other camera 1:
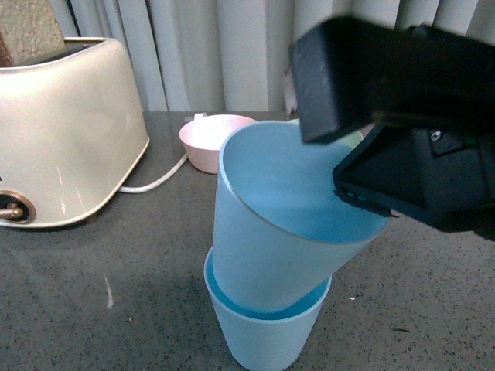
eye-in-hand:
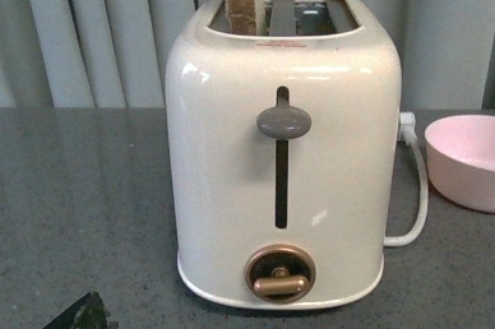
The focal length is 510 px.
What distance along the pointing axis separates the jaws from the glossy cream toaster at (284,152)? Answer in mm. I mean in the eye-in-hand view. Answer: 139
